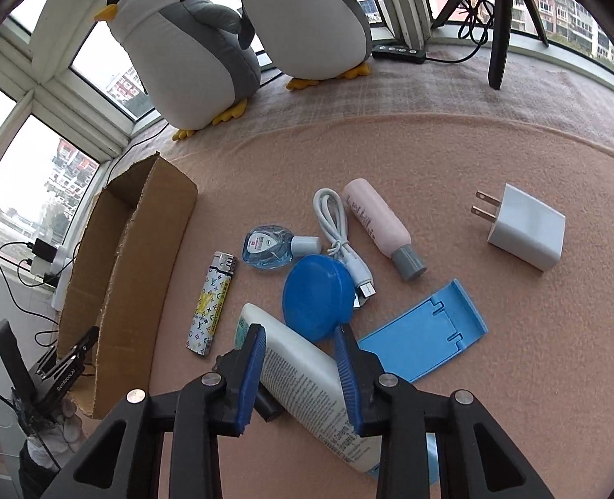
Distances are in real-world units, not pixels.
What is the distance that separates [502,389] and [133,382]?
276mm

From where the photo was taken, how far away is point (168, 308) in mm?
210

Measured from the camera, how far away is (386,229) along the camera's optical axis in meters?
0.14

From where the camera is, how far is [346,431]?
91 millimetres

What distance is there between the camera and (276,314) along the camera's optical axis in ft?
0.54

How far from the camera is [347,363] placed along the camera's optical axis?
8.5 centimetres

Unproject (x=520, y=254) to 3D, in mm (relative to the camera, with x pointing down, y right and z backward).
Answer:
(1, 124, -111)

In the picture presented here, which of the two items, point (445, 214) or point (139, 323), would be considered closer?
point (445, 214)

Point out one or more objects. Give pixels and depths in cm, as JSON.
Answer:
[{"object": "blue round case", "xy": [319, 296], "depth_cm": 13.2}, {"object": "white tube", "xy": [310, 381], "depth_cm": 10.5}, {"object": "pink mat", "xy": [422, 151], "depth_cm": 17.1}, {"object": "lighter", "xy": [211, 304], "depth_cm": 17.9}]

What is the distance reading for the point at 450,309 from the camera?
122 mm

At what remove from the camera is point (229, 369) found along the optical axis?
7.9cm

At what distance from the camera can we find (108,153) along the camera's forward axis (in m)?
0.51

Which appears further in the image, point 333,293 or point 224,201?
point 224,201

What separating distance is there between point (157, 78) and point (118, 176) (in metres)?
0.14

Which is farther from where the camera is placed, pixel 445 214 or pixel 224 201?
pixel 224 201

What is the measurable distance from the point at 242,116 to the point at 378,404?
33.8 centimetres

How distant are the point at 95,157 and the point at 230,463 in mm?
774

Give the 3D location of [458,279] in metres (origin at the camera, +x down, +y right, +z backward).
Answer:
(0.016, 0.088, -0.129)
